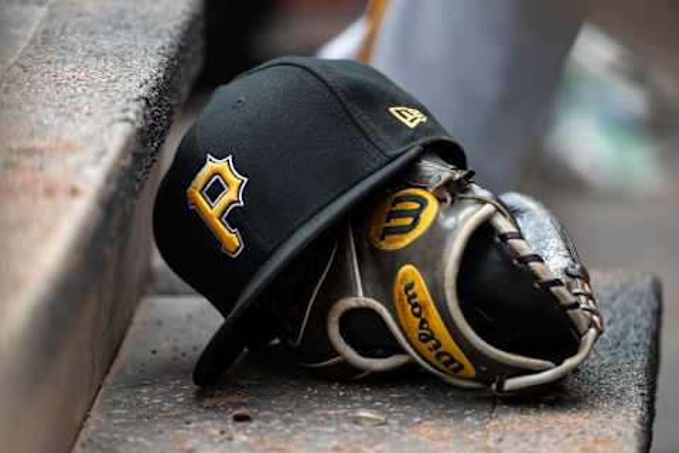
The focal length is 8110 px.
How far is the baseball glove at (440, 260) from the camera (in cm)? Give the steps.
Edge pixels: (278, 317), (602, 317)
Actual span: about 18.1 cm
Apparent span = 602 - 278 = 324 px
Depth = focal length * actual span / apparent span = 8110 * 18.1 / 324 = 453.1 cm
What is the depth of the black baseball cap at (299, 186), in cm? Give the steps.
Edge pixels: (193, 380), (461, 148)
Actual span: about 19.9 cm
Apparent span = sqrt((461 - 193)^2 + (380 - 148)^2) = 354 px
Depth = focal length * actual span / apparent span = 8110 * 19.9 / 354 = 455.9 cm
